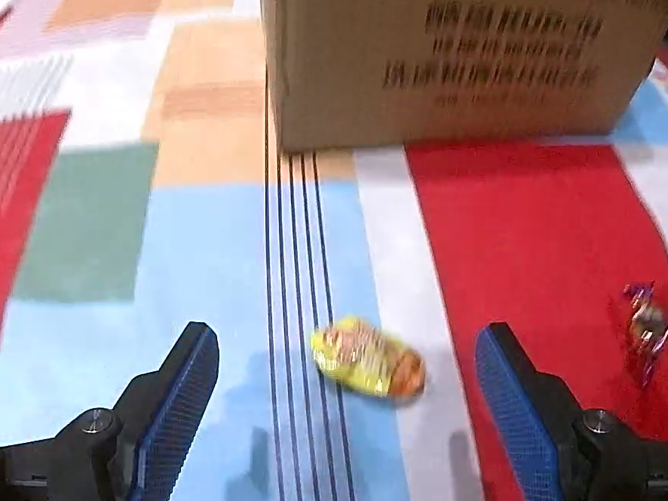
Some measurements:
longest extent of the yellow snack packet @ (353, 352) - 4.8 centimetres.
